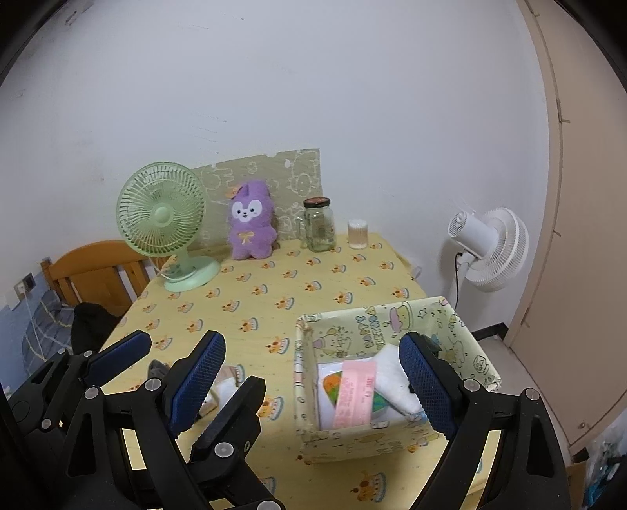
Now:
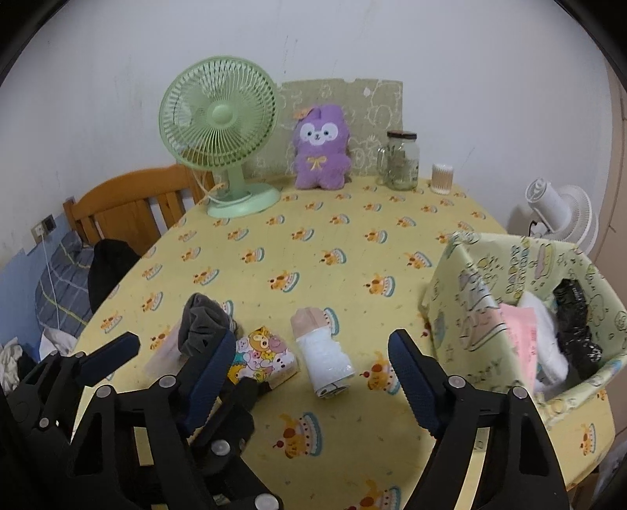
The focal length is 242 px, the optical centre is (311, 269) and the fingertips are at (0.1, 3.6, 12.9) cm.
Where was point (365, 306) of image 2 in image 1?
[264, 362]
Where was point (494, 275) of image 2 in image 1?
[346, 337]
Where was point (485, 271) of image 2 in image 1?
[337, 336]
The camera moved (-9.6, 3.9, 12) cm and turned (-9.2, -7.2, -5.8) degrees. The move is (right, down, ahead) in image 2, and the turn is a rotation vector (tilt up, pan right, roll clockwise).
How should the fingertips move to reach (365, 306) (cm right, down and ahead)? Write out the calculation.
In image 1: (264, 362)
Lens distortion: too large to triangulate
Depth by eye ≈ 25.2 cm
Right of the camera ≈ 5.8 cm
Down from the camera ≈ 4.0 cm
From the fingertips = (right, down, depth) − fingertips = (5.8, 4.0, 25.2) − (0.1, 3.6, 12.9) = (5.7, 0.4, 12.3) cm
Between the fingers? no
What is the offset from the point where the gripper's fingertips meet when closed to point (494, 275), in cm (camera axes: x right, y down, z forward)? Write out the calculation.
In image 1: (346, 337)
Lens distortion: too large to triangulate
Depth by eye ≈ 17.9 cm
Right of the camera ≈ 17.2 cm
Down from the camera ≈ 0.6 cm
From the fingertips = (right, down, depth) − fingertips = (17.2, 0.6, 17.9) − (0.1, 3.6, 12.9) = (17.1, -3.0, 5.0) cm
Between the fingers? no
